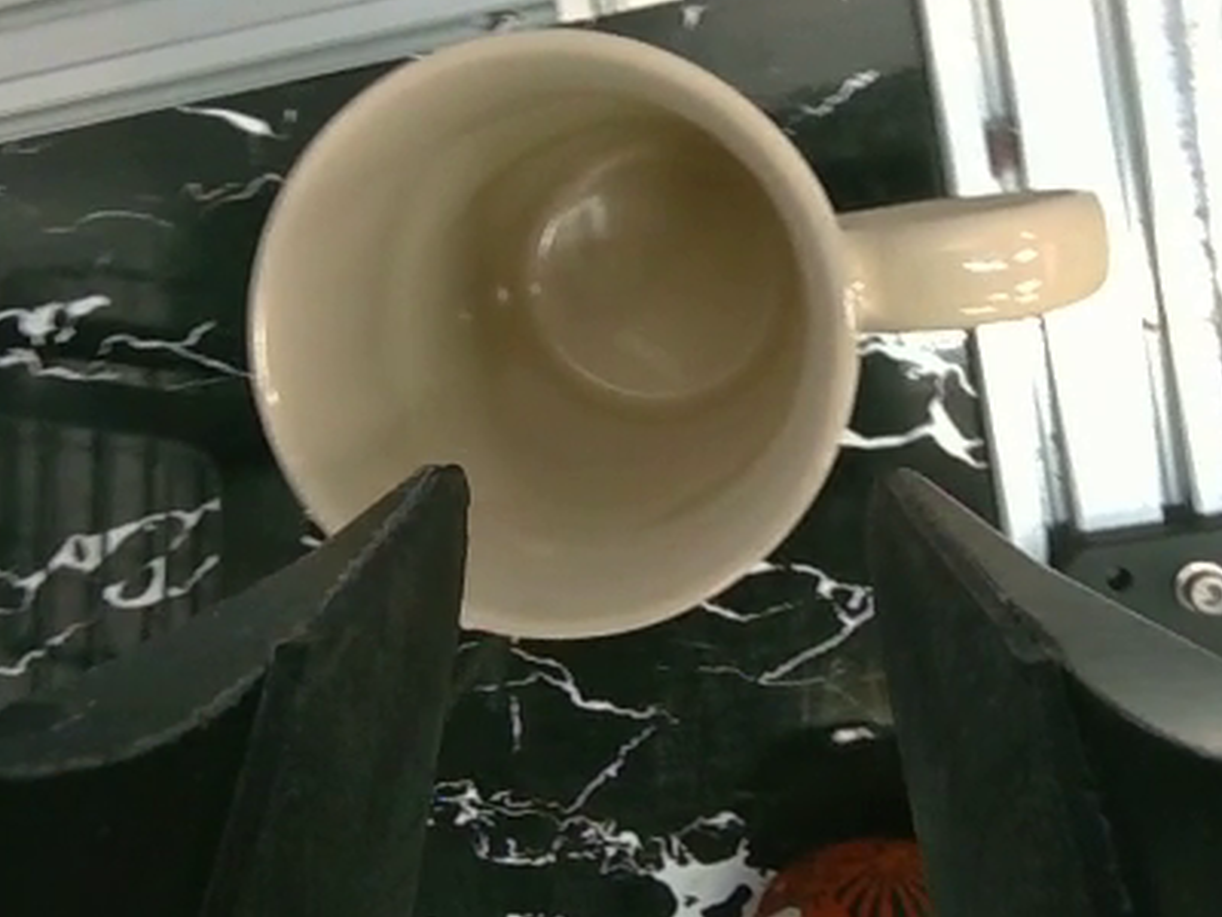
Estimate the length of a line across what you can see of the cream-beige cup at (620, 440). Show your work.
Actual size ≈ 8.6 cm
Endpoints: (554, 638), (738, 93)
Size in the image = √((738 − 554)² + (638 − 93)²) = 575 px
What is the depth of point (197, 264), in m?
0.330
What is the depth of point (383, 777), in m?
0.108
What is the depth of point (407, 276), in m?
0.228
